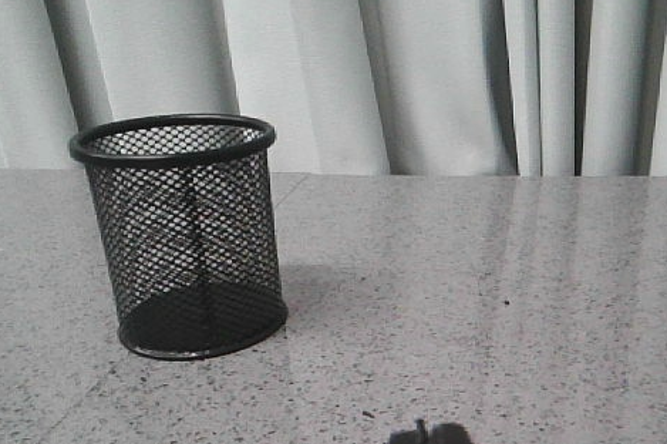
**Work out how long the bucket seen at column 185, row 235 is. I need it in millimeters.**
~126 mm

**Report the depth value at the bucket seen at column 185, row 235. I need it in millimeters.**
~301 mm

